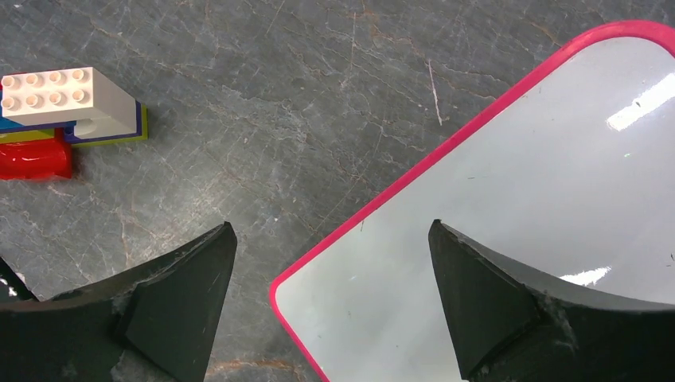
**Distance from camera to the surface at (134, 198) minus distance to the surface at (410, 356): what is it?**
Subtracting the depth of the surface at (410, 356) from that of the surface at (134, 198) gives 8.4 centimetres.

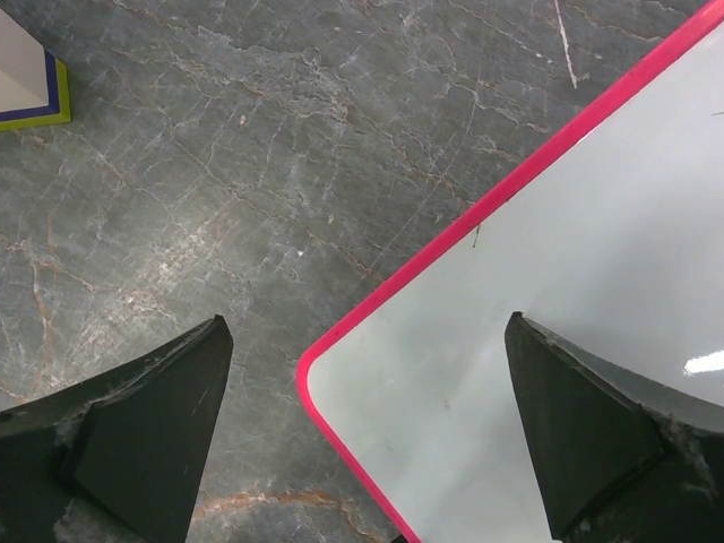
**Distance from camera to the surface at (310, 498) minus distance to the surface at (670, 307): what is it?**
Subtracting the depth of the surface at (670, 307) from that of the surface at (310, 498) gives 10.7 centimetres.

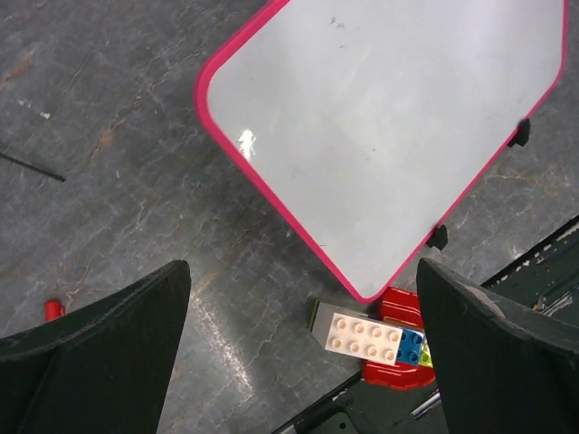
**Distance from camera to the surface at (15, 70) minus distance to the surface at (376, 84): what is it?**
Subtracting the depth of the surface at (376, 84) from that of the surface at (15, 70) gives 11.5 centimetres.

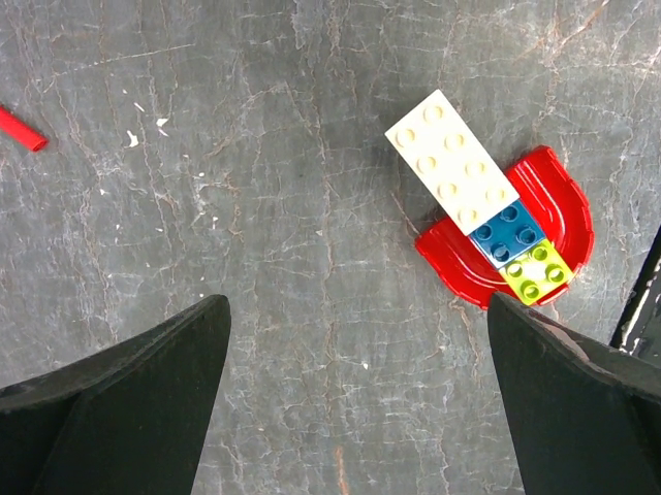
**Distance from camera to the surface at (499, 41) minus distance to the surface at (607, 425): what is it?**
Subtracting the depth of the surface at (607, 425) from that of the surface at (499, 41) gives 18.1 centimetres.

